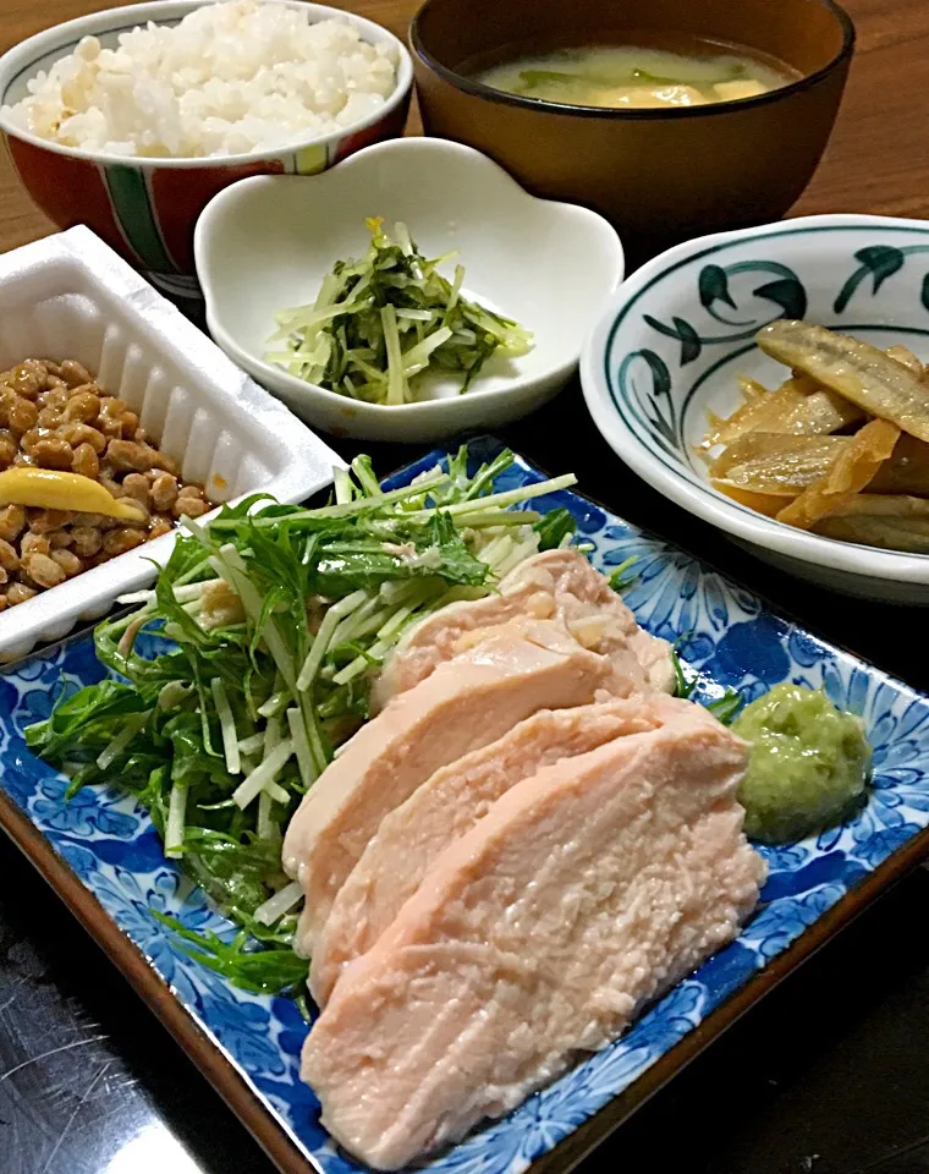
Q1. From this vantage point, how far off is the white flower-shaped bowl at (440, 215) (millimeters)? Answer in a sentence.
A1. Seen from the camera, the white flower-shaped bowl at (440, 215) lies at a depth of 469 millimetres.

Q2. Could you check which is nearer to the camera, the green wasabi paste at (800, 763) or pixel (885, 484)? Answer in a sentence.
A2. Of the green wasabi paste at (800, 763) and pixel (885, 484), the camera is closer to the green wasabi paste at (800, 763).

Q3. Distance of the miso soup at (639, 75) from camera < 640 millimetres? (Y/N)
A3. Y

